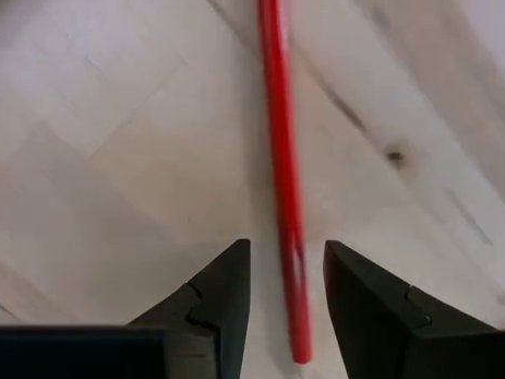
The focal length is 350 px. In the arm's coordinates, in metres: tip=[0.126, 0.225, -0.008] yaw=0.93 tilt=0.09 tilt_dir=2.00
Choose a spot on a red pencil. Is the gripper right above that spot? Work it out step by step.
Red pencil: at (274, 19)
Where the gripper would land: (290, 249)
Offset right in the image: about -0.006 m
Offset up in the image: about 0.069 m
Image right, in the arm's axes = (cos(yaw), sin(yaw)) = (cos(0.93), sin(0.93)) = (0.598, 0.802)
Image up, in the arm's axes = (-sin(yaw), cos(yaw)) = (-0.802, 0.598)
Move = offset right * image right + offset up * image up = -0.006 * (0.598, 0.802) + 0.069 * (-0.802, 0.598) = (-0.059, 0.036) m
Goal = tip + move = (0.126, 0.225) + (-0.059, 0.036) = (0.067, 0.261) m
Length of the move = sqrt((-0.059)^2 + 0.036^2) = 0.069 m
Lined up (within 0.02 m)? 0.069 >= 0.02, so no
